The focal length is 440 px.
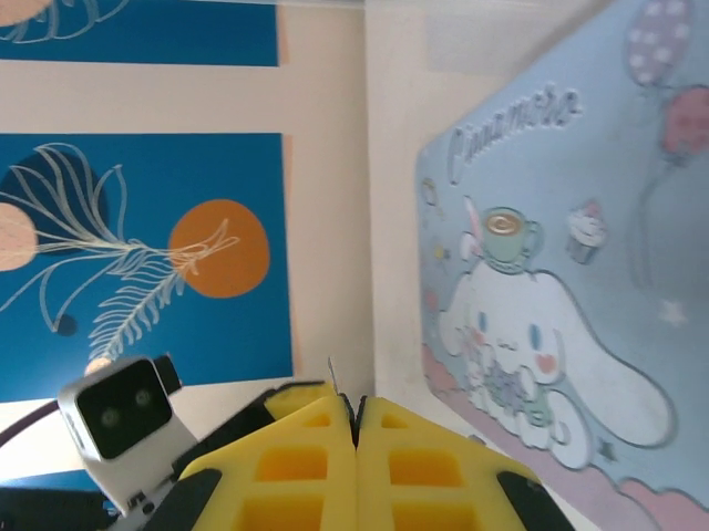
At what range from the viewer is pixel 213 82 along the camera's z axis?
698 mm

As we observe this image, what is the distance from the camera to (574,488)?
11.9 cm

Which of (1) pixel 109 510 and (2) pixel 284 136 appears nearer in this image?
(1) pixel 109 510

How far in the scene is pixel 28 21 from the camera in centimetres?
64.6

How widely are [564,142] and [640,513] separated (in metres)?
0.092

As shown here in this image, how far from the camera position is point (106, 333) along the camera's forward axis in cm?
70.0

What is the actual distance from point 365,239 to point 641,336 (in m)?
0.667

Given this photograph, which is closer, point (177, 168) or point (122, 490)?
point (122, 490)

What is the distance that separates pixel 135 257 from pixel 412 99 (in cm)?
50.5

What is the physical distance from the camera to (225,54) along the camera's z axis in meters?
0.698

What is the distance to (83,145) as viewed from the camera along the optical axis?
2.207ft

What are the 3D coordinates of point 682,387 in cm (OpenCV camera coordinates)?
(6.6, 2.5, 8.5)

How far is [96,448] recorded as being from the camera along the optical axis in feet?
0.688

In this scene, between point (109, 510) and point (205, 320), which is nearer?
point (109, 510)

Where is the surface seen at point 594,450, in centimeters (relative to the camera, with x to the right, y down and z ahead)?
(6.3, 4.8, 11.1)

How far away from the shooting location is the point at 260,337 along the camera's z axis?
0.744 meters

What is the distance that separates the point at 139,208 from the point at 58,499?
52.2 centimetres
